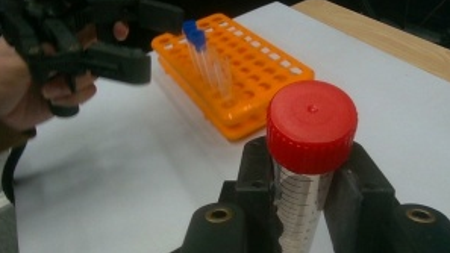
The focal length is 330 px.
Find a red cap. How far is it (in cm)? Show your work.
Pixel: (311, 118)
Edge pixels: (312, 81), (312, 173)
Apparent size = 173 − 81 = 92 px
True size ≈ 2.3 cm
Distance from the camera = focal length × true size / apparent size = 330 × 2.3 / 92 = 8.2 cm
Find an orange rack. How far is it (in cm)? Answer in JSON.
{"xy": [264, 68], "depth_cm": 39.5}
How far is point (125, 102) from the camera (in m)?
0.47
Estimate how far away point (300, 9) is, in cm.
64.9
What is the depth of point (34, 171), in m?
0.39
